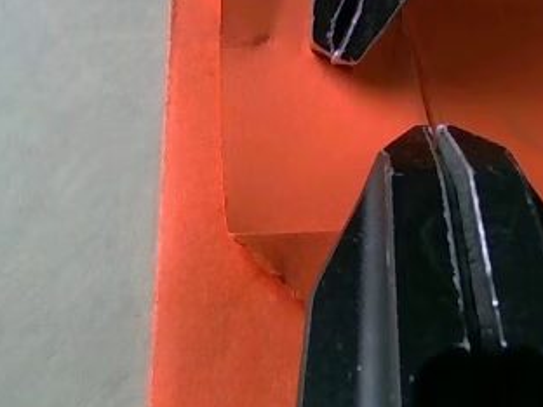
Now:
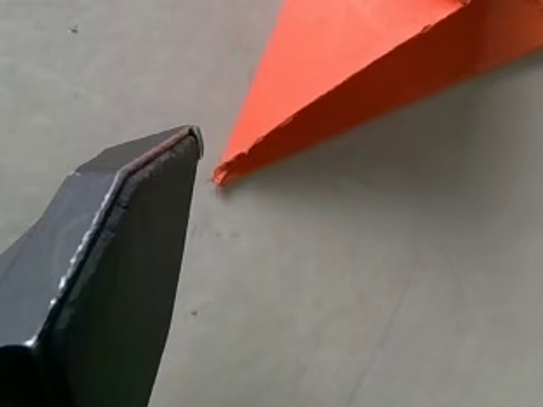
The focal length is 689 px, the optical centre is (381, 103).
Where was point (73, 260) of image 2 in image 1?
on the gripper
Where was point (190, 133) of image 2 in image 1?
on the gripper
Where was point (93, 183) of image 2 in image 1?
on the gripper
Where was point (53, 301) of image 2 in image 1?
on the gripper
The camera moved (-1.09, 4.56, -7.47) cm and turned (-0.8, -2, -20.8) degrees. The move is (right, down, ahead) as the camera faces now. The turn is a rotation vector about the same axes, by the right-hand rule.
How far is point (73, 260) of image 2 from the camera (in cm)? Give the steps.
Match in image 1: it moves with the camera, so can't triangulate
Depth ≈ 6.4 cm
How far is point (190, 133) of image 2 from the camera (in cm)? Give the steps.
Match in image 1: it moves with the camera, so can't triangulate
Depth ≈ 9.8 cm
